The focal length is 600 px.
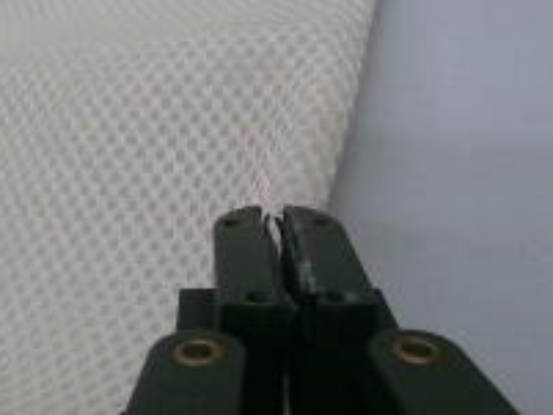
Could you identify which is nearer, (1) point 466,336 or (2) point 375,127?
(1) point 466,336

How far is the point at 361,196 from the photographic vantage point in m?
0.139

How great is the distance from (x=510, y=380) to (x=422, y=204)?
0.042 m

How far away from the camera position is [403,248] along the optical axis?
0.430 ft

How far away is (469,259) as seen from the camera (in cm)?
12.7

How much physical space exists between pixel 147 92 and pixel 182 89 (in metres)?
0.010

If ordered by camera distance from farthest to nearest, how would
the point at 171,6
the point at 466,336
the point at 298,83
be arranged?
the point at 171,6
the point at 298,83
the point at 466,336

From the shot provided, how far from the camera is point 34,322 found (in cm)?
12.8

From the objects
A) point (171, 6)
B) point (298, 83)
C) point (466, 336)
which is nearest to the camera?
point (466, 336)

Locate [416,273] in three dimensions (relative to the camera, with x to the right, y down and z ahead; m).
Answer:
(0.029, 0.014, 0.127)

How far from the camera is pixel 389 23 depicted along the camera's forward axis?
0.171m

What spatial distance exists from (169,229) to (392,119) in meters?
0.062

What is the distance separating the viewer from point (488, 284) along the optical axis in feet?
0.403

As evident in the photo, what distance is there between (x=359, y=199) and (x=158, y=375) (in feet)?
0.276

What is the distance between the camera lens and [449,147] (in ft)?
0.472

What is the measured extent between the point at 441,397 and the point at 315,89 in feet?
0.292

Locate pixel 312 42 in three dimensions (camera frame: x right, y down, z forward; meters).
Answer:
(0.008, -0.039, 0.147)

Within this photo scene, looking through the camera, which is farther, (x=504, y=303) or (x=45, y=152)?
(x=45, y=152)

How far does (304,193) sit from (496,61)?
69mm

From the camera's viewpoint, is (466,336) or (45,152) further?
(45,152)

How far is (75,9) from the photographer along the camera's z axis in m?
0.199

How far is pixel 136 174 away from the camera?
5.59 inches

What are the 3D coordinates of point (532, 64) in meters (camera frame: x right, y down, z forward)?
(0.063, -0.035, 0.155)
